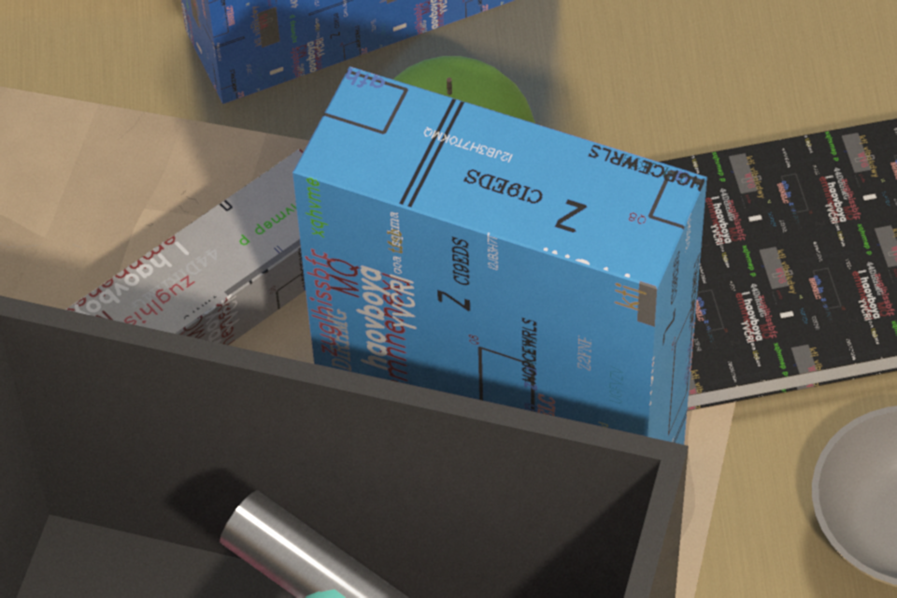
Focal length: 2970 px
Which of the box @ <498, 259> and pixel <549, 7> is at the front, depth-wise? Reply in plain English.
Answer: Of the box @ <498, 259> and pixel <549, 7>, the shallower in depth is the box @ <498, 259>.
Which of pixel <467, 253> and pixel <64, 294> is at the front, depth-wise? Reply in plain English.
Answer: Of pixel <467, 253> and pixel <64, 294>, the shallower in depth is pixel <467, 253>.
Guess how far pixel <885, 206> is from the lens. Use feet. Reply in plain English.
Answer: Pixel <885, 206> lies at roughly 4.7 feet from the camera.
For this image, determine the depth of pixel <819, 506>. Use feet. Reply in plain English.
Answer: The camera is separated from pixel <819, 506> by 4.4 feet.
Estimate, in the real 3D scene, the distance from the box @ <498, 259> to pixel <549, 7>. Use feet. Reply in plain English.
Answer: The actual distance between the box @ <498, 259> and pixel <549, 7> is close to 1.2 feet.
distance camera pixel <87, 97>
Use feet. Reply in plain English.
Answer: The estimated depth of pixel <87, 97> from the camera is 4.9 feet.
How far away does pixel <294, 357> sit from the point where this was shot? Use feet. Reply in plain English.
Answer: The distance from the camera to pixel <294, 357> is 4.6 feet.
